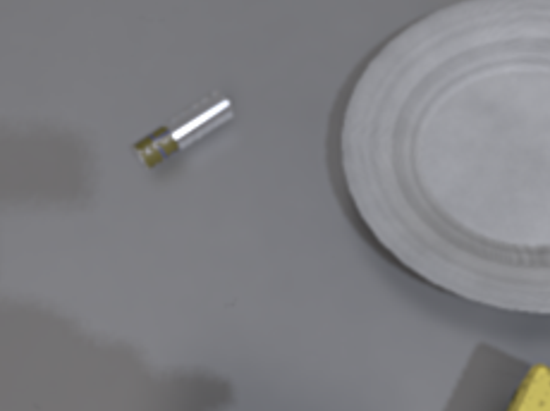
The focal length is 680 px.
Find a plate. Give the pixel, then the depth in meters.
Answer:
(546,151), 0.310 meters

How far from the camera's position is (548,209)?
0.972ft

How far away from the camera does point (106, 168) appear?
0.345m

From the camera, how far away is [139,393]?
11.20 inches

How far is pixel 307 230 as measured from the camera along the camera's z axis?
1.024 feet

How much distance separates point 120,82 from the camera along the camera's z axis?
0.372 metres

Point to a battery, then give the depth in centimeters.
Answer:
(182, 130), 33.4 centimeters

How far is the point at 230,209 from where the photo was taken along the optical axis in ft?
1.061

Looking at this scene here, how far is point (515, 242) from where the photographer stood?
0.291 metres
